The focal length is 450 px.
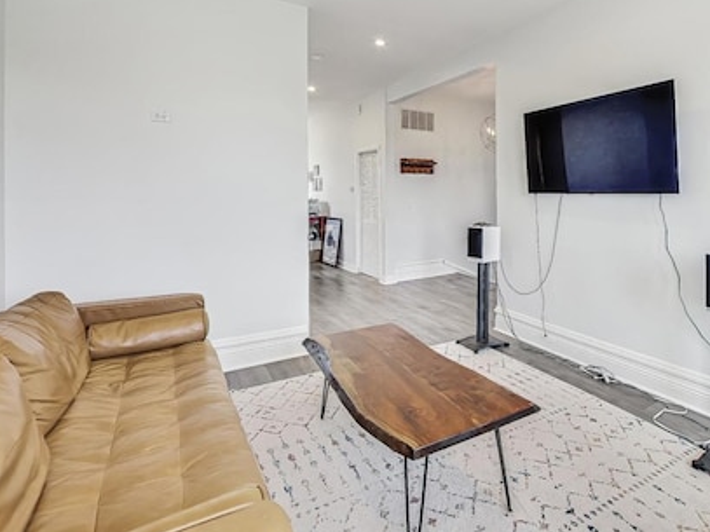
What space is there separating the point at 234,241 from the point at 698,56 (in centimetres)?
320

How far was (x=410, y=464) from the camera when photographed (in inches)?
85.3

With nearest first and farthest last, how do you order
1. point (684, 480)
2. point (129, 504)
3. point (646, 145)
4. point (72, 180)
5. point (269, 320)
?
point (129, 504)
point (684, 480)
point (646, 145)
point (72, 180)
point (269, 320)

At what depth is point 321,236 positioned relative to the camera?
26.8ft

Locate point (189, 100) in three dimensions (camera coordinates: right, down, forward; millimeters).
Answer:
(-1121, -1157, 3189)

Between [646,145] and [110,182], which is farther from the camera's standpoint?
[110,182]

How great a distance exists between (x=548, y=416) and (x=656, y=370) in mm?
824

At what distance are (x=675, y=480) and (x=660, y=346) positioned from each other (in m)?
1.00

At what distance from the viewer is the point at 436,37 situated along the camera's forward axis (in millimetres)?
3945

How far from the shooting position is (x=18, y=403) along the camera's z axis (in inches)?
56.6

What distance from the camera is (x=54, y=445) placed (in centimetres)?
167

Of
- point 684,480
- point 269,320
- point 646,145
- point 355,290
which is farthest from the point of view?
point 355,290

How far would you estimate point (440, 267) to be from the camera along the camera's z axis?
6795mm

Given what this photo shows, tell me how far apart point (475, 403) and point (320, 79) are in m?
4.84

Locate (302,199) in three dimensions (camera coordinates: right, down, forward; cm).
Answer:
(-39, -54, 364)

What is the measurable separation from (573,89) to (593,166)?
2.13ft

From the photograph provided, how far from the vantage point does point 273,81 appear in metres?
3.41

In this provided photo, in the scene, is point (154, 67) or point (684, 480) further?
point (154, 67)

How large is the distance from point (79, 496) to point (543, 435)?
199 centimetres

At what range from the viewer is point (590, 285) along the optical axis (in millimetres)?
3108

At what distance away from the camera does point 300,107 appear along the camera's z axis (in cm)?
352

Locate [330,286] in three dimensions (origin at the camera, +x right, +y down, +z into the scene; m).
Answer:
(-0.29, 0.26, 6.27)
